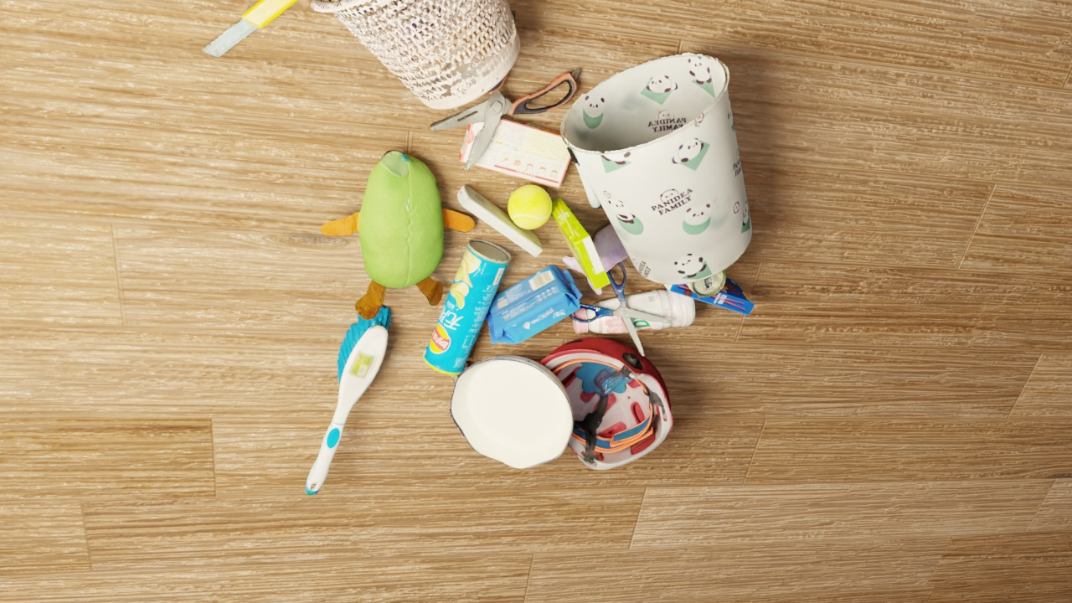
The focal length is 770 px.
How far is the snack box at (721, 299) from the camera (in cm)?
125.4
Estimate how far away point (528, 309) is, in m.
1.179
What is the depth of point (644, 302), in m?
1.233
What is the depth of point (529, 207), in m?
1.107
